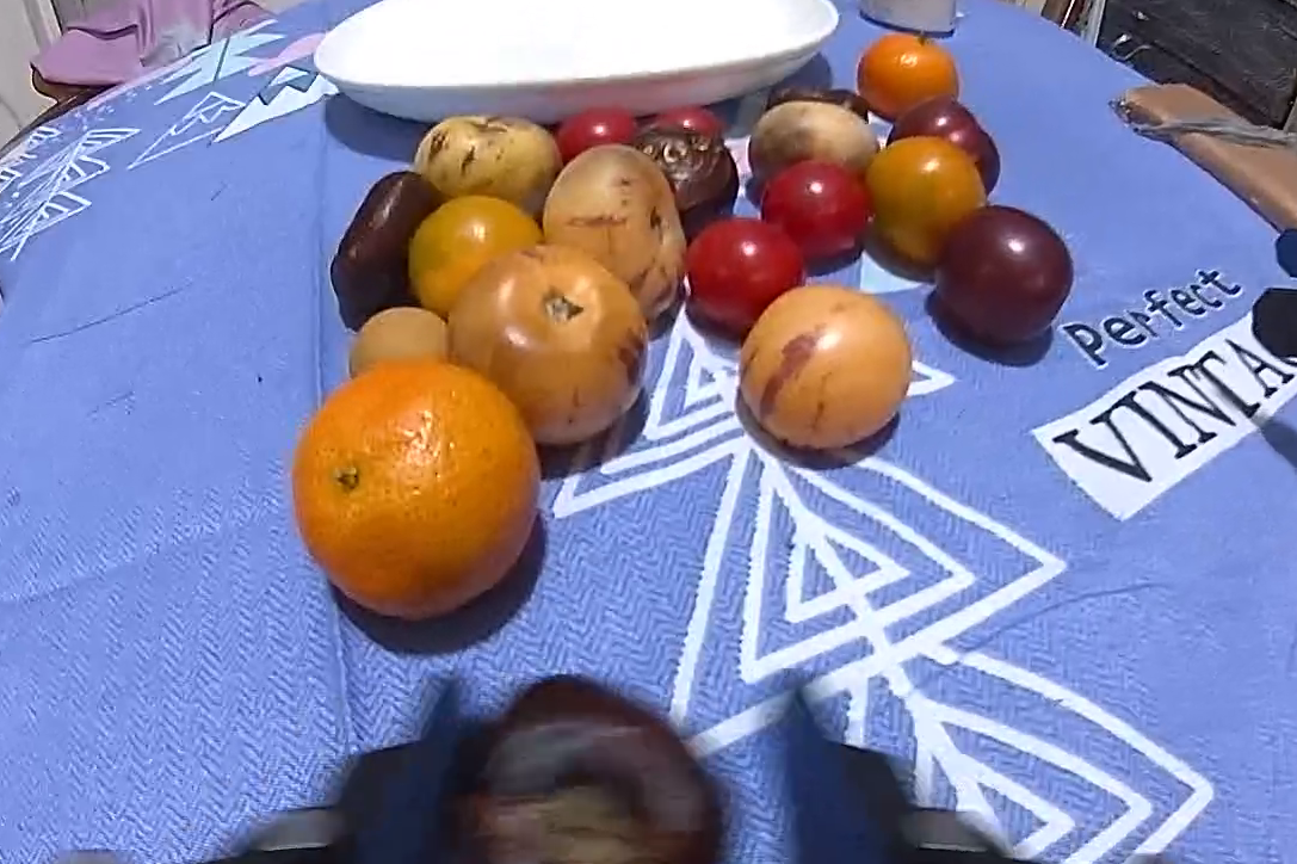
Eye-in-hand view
Width of the large orange near (415, 469) please. Use centimetres. Reply in plain English. Answer: For the large orange near (415, 469), the width is 4.4 cm.
Q: distance between the large orange near (415, 469) and the dark brown fruit near (594, 814) in centimetres? Reply in plain English. Answer: As the crow flies, the large orange near (415, 469) to the dark brown fruit near (594, 814) is 6.0 cm.
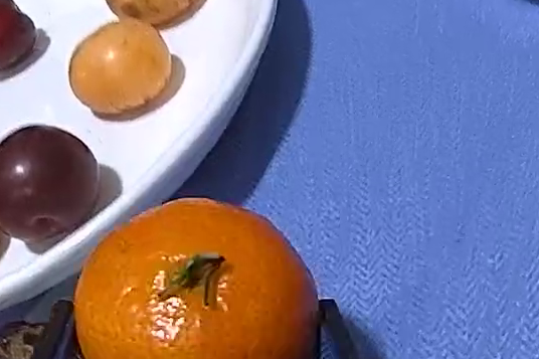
Width of the tan round fruit near (119, 70) please. Use centimetres. Reply in plain English. Answer: For the tan round fruit near (119, 70), the width is 3.9 cm.
Q: distance between the tan round fruit near (119, 70) and the tangerine near (196, 302) in centimetres? Reply in plain English. Answer: As the crow flies, the tan round fruit near (119, 70) to the tangerine near (196, 302) is 13.9 cm.
